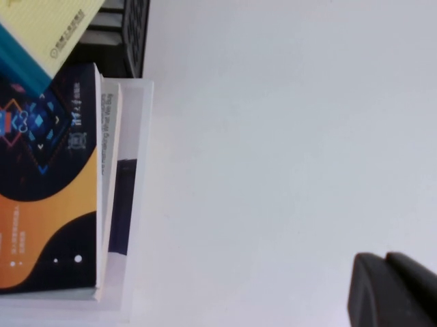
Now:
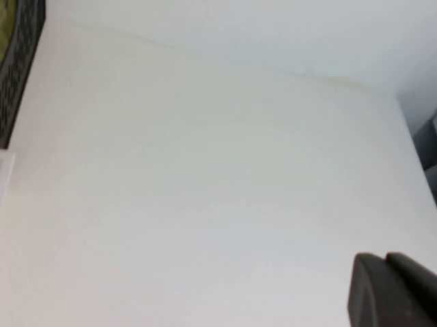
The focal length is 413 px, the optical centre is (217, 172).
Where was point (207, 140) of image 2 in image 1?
[356, 43]
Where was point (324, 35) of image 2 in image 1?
out of view
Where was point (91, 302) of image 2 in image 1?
[240, 232]
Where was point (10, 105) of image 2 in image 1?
[139, 25]
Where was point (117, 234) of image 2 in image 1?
[259, 162]
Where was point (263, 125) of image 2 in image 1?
[427, 17]
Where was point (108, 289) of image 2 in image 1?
[256, 219]
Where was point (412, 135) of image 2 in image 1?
out of view
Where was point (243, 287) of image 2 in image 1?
[403, 219]
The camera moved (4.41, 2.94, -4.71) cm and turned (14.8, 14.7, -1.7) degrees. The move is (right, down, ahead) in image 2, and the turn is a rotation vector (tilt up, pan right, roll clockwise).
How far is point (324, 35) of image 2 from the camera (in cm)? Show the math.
Same point in image 1: out of view, so can't triangulate
Estimated depth ≈ 63.2 cm
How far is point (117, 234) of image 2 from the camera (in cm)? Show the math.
Same point in image 1: (259, 162)
Lens distortion: small
Without the rotation = (259, 162) rotated by (-14.8, -14.7, 1.7) degrees = (150, 271)
Parallax in y = 271 - 234 = 37 px
Pixels from centre = 271 - 172 = 99 px
Depth = (focal length · move down - pixels from centre · move ahead) / parallax = (413 · 2.94 - 99 · (-4.71)) / 37 = (1214.22 - (-466.29)) / 37 = 1680.51 / 37 = 45.4 cm
